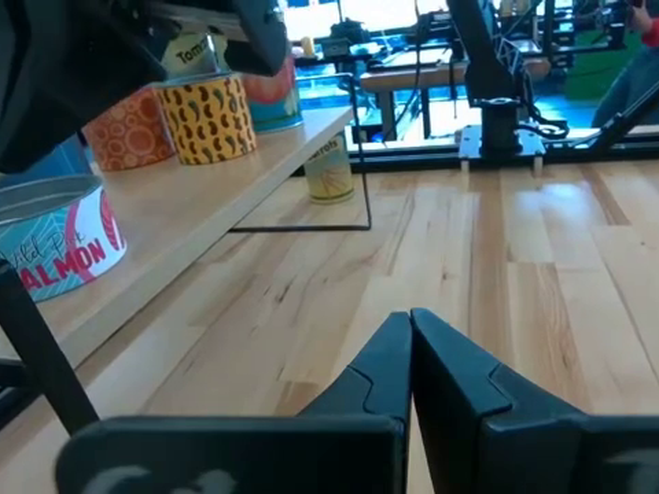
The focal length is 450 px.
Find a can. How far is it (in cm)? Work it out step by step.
Pixel: (203, 103)
Opposite edges: (169, 127), (248, 107)
Span in pixels = √((248 − 169)² + (127 − 107)²) = 81 px
True span ≈ 5.9 cm
Depth = focal length × true span ÷ span in pixels = 450 × 5.9 ÷ 81 = 32.8 cm
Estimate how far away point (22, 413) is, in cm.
33.1
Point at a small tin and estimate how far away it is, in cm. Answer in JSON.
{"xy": [273, 95], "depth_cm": 39.1}
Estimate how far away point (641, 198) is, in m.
0.528
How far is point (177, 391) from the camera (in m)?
0.333
